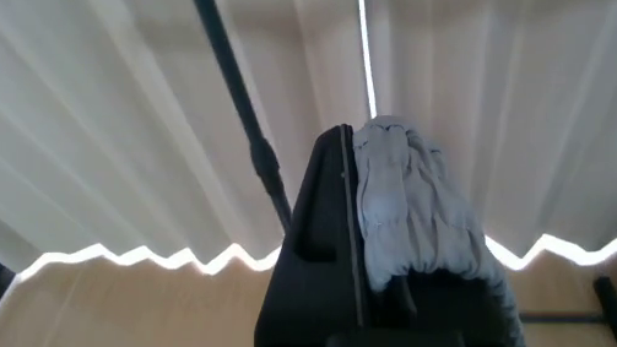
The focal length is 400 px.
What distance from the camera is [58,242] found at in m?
1.422

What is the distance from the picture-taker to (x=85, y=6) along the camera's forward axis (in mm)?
690

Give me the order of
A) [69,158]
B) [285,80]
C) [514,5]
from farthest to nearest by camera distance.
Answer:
1. [69,158]
2. [285,80]
3. [514,5]

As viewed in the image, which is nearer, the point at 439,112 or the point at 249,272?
the point at 439,112

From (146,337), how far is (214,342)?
219 mm

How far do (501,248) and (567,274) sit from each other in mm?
187

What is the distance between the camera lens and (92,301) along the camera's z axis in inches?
54.31

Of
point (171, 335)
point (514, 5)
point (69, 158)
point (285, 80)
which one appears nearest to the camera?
point (514, 5)

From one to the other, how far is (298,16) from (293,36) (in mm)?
40

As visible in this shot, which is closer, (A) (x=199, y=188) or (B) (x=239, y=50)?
(B) (x=239, y=50)

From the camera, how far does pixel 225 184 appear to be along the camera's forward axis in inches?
40.30

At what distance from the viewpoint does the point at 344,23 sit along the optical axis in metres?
0.648

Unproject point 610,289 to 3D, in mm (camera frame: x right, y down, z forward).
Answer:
(791, 307, 1037)

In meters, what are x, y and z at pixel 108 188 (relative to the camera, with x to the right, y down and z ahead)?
(-0.537, 0.037, 1.109)

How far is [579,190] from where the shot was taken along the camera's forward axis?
3.016 ft

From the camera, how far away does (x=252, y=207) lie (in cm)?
110.9

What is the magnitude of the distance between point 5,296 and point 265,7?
4.736 ft

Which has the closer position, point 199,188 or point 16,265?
point 199,188

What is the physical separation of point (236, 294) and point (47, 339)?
615mm

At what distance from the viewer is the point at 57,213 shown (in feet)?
4.130

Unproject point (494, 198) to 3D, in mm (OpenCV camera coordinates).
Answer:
(454, 58, 972)

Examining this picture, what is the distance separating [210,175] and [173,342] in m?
0.568

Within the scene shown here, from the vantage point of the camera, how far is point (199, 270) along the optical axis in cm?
136.9
